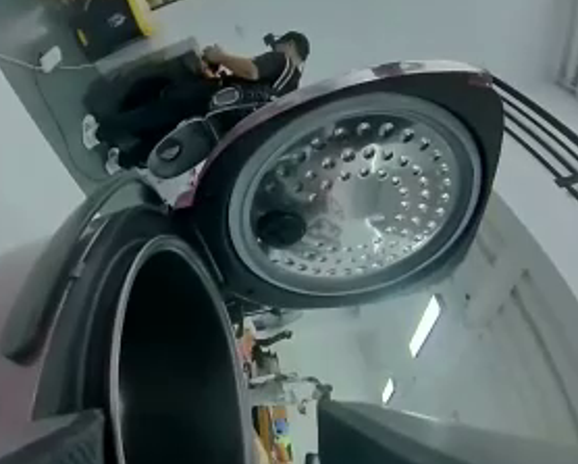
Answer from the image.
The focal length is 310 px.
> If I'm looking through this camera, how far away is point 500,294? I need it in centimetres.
Estimated at 220.5 centimetres.
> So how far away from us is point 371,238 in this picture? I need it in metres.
Approximately 0.298 metres.
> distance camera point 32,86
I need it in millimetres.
Depth: 1242 millimetres.
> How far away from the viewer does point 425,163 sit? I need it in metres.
Looks like 0.195 metres.
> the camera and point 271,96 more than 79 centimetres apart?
yes
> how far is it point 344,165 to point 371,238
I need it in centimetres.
Around 12.2 centimetres.
